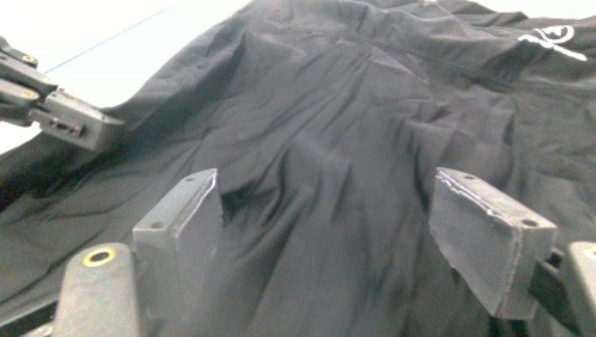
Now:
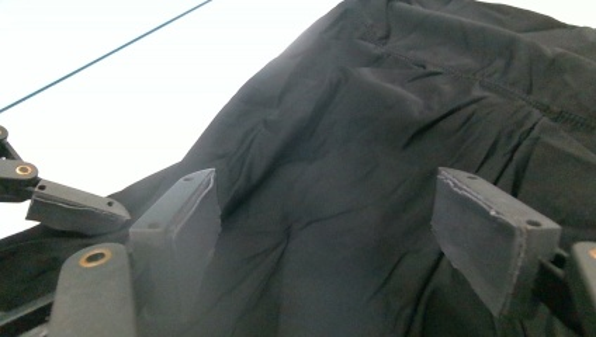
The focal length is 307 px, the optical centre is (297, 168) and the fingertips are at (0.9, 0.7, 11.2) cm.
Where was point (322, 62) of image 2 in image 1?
[238, 31]
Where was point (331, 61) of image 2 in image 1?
[245, 31]
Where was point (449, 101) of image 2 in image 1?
[321, 50]
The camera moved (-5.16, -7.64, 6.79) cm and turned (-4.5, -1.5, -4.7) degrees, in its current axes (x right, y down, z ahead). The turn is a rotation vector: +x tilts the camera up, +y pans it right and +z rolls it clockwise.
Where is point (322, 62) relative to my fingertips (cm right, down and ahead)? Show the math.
In image 1: (238, 31)
Lens distortion: small
Corrected for the turn = (238, 31) rotated by (4.5, 1.5, 4.7) degrees = (257, -3)
Parallax in x = 257 − 322 = -65 px
Pixels from centre = 257 − 297 = -40 px
Depth = (focal length × move right − pixels from centre × move ahead) ÷ parallax = (307 × (-5.16) − (-40) × 6.79) ÷ (-65) = (-1584.12 − (-271.6)) ÷ (-65) = -1312.52 ÷ (-65) = 20.2 cm
Right of the camera = (x − centre x) × depth ÷ focal length = (322 − 297) × 20.2 ÷ 307 = 1.6 cm
Down from the camera = (y − centre y) × depth ÷ focal length = (62 − 168) × 20.2 ÷ 307 = -7.0 cm
Offset = (right, down, depth) − fingertips = (1.6, -7.0, 20.2) − (0.9, 0.7, 11.2) = (0.7, -7.7, 9.0) cm
Is that point where the fingertips would close? no
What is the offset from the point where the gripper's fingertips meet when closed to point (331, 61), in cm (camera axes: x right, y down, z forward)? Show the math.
In image 1: (245, 31)
Lens distortion: small
Corrected for the turn = (245, 31) rotated by (4.5, 1.5, 4.7) degrees = (264, -2)
Parallax in x = 264 − 331 = -67 px
Pixels from centre = 264 − 297 = -33 px
Depth = (focal length × move right − pixels from centre × move ahead) ÷ parallax = (307 × (-5.16) − (-33) × 6.79) ÷ (-67) = (-1584.12 − (-224.07)) ÷ (-67) = -1360.05 ÷ (-67) = 20.3 cm
Right of the camera = (x − centre x) × depth ÷ focal length = (331 − 297) × 20.3 ÷ 307 = 2.2 cm
Down from the camera = (y − centre y) × depth ÷ focal length = (61 − 168) × 20.3 ÷ 307 = -7.1 cm
Offset = (right, down, depth) − fingertips = (2.2, -7.1, 20.3) − (0.9, 0.7, 11.2) = (1.3, -7.8, 9.1) cm
Is that point where the fingertips would close? no
